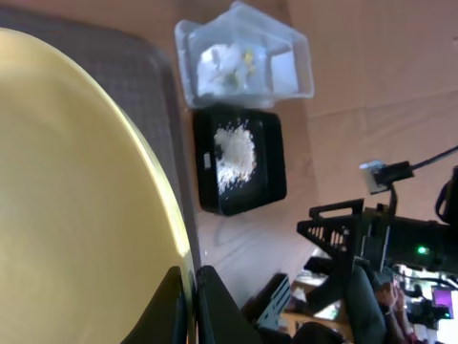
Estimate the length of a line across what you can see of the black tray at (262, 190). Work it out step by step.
Real size: about 19.9 cm
Opposite edges: (235, 107), (244, 210)
Size in pixels = sqrt((244 - 235)^2 + (210 - 107)^2) = 103 px
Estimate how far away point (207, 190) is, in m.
0.495
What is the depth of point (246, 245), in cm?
62.0
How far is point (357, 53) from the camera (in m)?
0.825
